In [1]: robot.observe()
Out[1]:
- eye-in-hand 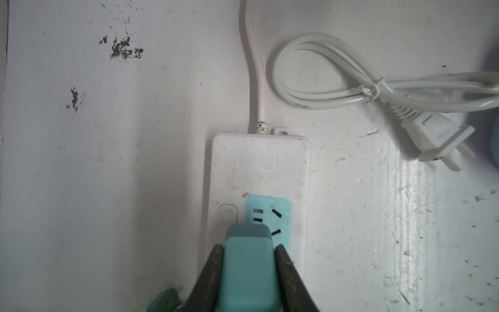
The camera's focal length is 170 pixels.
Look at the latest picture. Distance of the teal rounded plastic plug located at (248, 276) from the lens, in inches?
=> ~3.0 in
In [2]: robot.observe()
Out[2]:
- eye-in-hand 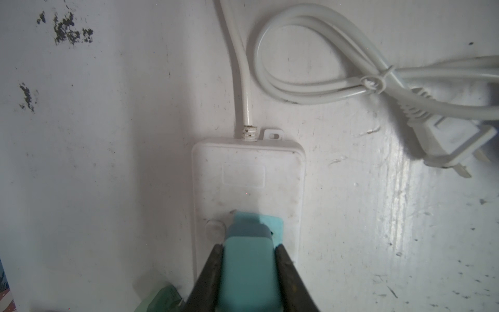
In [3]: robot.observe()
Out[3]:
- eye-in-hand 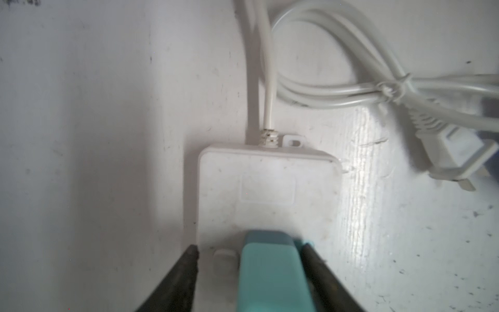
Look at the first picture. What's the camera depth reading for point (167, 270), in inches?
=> ~7.3 in
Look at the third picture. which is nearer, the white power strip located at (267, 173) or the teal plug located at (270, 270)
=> the teal plug
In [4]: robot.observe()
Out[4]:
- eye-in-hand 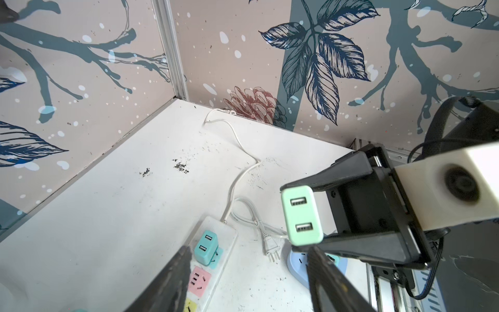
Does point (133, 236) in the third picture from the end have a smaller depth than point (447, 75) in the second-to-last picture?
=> no
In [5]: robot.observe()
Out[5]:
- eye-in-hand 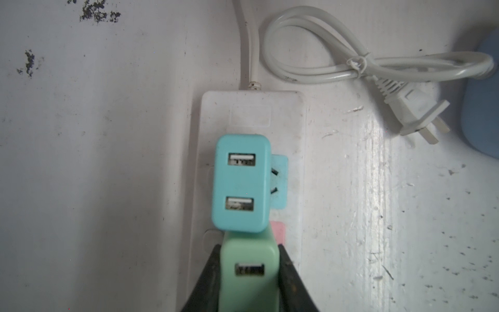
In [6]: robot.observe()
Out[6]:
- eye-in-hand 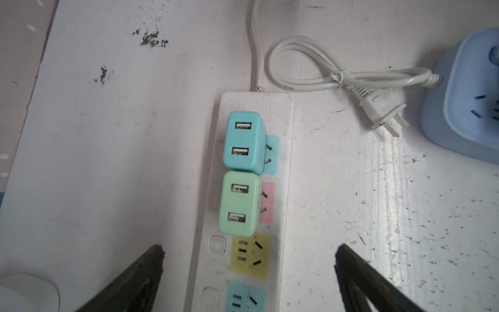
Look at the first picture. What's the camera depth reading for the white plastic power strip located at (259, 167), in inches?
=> ~5.3 in
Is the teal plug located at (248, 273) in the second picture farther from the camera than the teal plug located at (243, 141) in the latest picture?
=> no
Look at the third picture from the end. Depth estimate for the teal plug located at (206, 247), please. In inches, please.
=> ~11.8 in
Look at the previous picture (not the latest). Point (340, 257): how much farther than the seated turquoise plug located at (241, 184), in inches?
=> ~2.4 in
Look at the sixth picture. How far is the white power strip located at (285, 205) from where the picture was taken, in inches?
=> ~6.3 in
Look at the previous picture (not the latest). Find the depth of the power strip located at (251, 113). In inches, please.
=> ~5.0 in
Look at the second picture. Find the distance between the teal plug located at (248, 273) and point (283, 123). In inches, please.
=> ~3.7 in
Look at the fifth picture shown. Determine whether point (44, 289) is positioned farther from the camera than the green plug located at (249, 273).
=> yes
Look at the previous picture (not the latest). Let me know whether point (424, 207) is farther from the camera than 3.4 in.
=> yes
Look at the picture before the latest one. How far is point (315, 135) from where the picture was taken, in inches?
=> ~5.8 in
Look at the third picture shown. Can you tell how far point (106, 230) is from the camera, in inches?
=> ~5.3 in
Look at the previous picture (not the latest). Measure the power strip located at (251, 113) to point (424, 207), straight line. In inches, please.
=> ~5.9 in
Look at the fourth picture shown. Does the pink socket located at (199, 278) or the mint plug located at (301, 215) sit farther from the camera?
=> the pink socket
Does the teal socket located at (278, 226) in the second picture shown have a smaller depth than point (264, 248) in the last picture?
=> yes
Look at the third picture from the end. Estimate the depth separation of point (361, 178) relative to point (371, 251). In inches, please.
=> ~1.4 in
